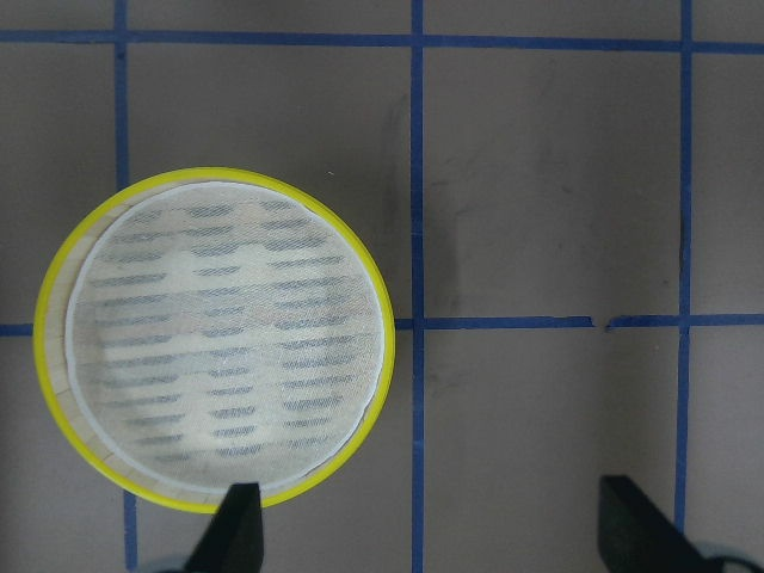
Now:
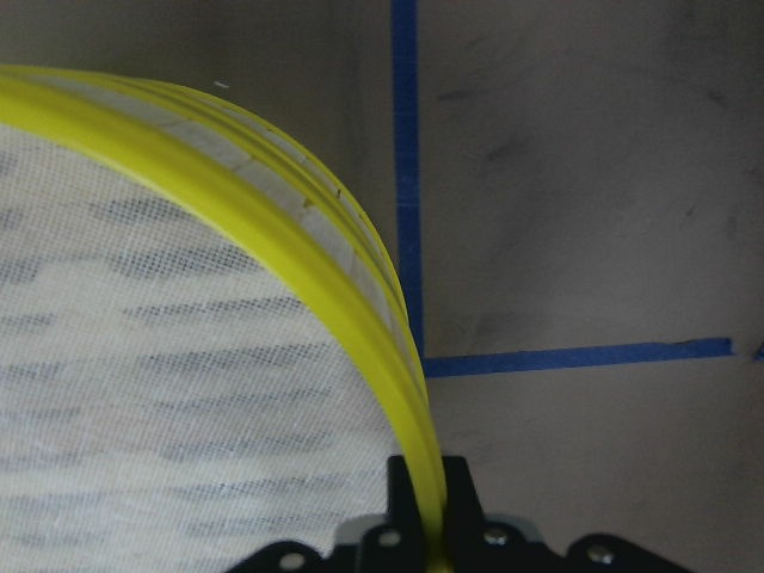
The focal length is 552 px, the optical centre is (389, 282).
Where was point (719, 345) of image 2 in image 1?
[585, 320]
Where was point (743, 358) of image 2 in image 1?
[600, 329]
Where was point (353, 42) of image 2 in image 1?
[394, 158]
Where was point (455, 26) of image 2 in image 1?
[440, 153]
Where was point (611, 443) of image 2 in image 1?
[529, 378]
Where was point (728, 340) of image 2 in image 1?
[590, 318]
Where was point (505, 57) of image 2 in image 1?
[463, 168]
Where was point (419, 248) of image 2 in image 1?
[421, 257]
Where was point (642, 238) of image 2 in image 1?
[536, 257]
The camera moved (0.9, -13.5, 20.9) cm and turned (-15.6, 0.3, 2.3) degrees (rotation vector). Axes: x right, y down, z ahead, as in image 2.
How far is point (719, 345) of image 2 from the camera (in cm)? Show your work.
In image 1: (585, 320)
Lens distortion: small
With the camera's turn undone = (585, 320) rotated by (15.6, -0.3, -2.3) degrees = (584, 160)
Parallax in y = 160 - 345 = -185 px
Pixels from centre = 160 - 282 = -122 px
Depth = (focal length × move down - pixels from centre × move ahead) / parallax = (552 × (-13.5) - (-122) × 20.9) / (-185) = (-7452 - (-2549.8)) / (-185) = -4902.2 / (-185) = 26.5 cm
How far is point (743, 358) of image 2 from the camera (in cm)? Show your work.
In image 1: (600, 329)
Lens distortion: small
With the camera's turn undone = (600, 329) rotated by (15.6, -0.3, -2.3) degrees = (599, 169)
Parallax in y = 169 - 358 = -189 px
Pixels from centre = 169 - 282 = -113 px
Depth = (focal length × move down - pixels from centre × move ahead) / parallax = (552 × (-13.5) - (-113) × 20.9) / (-189) = (-7452 - (-2361.7)) / (-189) = -5090.3 / (-189) = 26.9 cm
